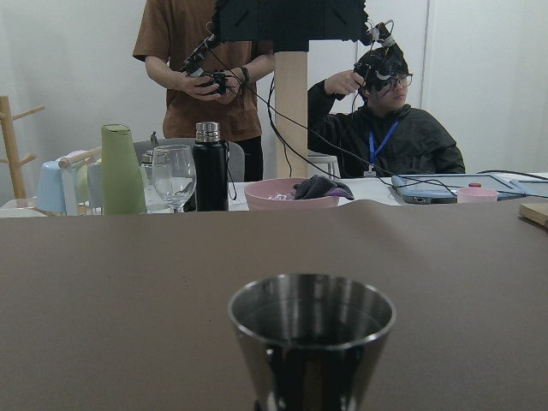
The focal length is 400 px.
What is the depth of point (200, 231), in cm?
54.0
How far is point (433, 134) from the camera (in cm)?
161.3
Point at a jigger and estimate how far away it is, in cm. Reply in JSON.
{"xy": [289, 348], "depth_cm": 17.5}
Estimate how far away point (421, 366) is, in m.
0.272
